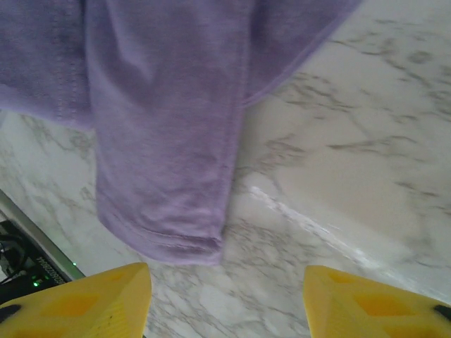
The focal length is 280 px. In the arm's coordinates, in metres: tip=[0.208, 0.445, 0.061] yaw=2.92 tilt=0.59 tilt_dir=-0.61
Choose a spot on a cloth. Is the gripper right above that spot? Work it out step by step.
Cloth: at (143, 93)
Spot straight below the gripper: (280, 229)
Offset right in the picture ≈ -0.057 m
Offset up in the picture ≈ 0.063 m
Picture right, in the arm's axes = (cos(yaw), sin(yaw)) = (cos(2.92), sin(2.92)) = (-0.976, 0.220)
Picture up, in the arm's axes = (-sin(yaw), cos(yaw)) = (-0.220, -0.976)
Move = offset right * picture right + offset up * picture up = -0.057 * (-0.976, 0.220) + 0.063 * (-0.220, -0.976) = (0.042, -0.074) m
Target = tip + move = (0.208, 0.445) + (0.042, -0.074) = (0.250, 0.371) m
Length of the move = sqrt(0.042^2 + (-0.074)^2) = 0.085 m
Lined up (within 0.02 m)? 0.085 >= 0.02, so no
